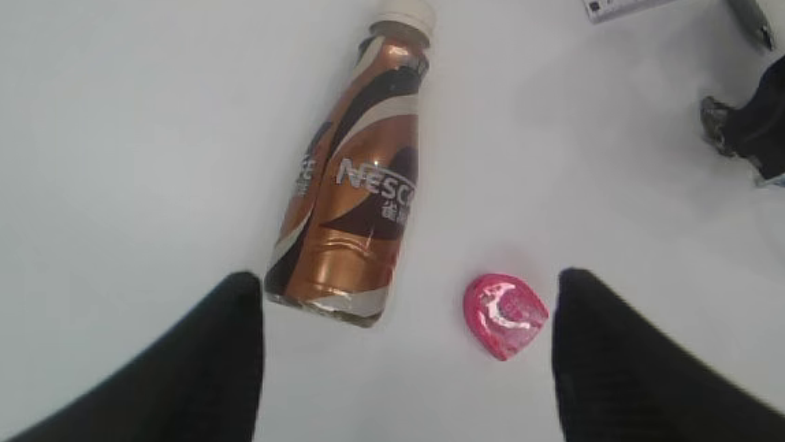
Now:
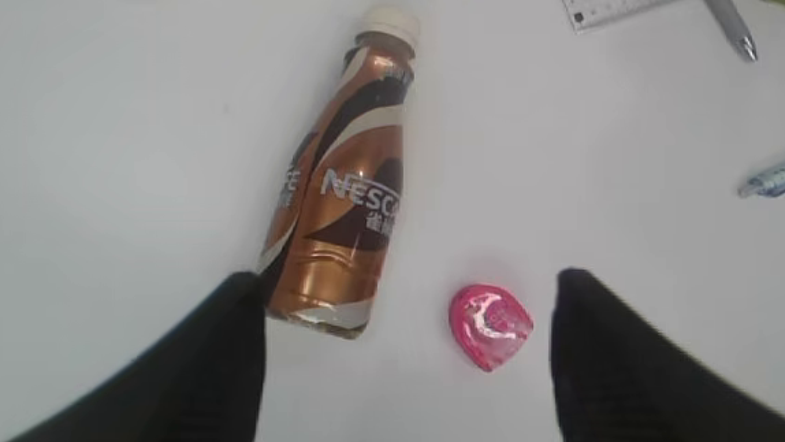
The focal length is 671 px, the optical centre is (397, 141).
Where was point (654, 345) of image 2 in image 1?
on the gripper
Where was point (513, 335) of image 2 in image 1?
[527, 325]
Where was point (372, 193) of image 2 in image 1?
[388, 182]
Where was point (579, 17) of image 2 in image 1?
[594, 6]
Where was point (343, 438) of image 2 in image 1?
[358, 425]
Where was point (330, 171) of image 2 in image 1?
[345, 160]
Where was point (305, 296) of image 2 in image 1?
[321, 284]
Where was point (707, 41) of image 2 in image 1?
[724, 31]
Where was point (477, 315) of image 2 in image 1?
[492, 304]
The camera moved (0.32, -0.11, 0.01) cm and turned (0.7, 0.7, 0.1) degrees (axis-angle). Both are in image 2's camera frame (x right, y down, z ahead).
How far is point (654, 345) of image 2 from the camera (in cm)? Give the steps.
Same point in image 1: it moves with the camera, so can't triangulate
Depth by eye ≈ 9.1 cm
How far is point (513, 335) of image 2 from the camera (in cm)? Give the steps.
Same point in image 1: (527, 325)
Lens distortion: small
Corrected for the turn = (527, 325) rotated by (-0.7, -0.7, -0.1) degrees = (519, 333)
Parallax in x = 519 - 513 = 6 px, too small to triangulate
Depth by eye ≈ 34.7 cm
